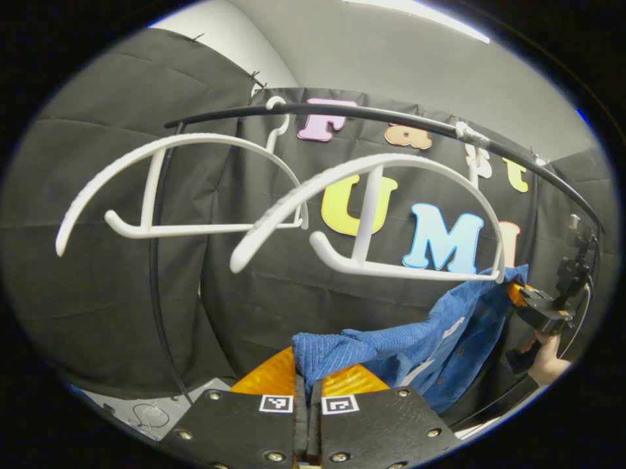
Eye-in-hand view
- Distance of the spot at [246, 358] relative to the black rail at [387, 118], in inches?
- 50.1 inches.
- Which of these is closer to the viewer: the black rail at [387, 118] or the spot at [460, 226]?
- The black rail at [387, 118].
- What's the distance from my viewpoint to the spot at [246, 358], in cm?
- 92.5 centimetres.
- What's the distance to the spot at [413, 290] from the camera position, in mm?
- 745 millimetres.
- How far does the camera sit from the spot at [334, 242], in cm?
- 91.2 centimetres.
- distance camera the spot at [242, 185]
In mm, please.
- 983 millimetres.
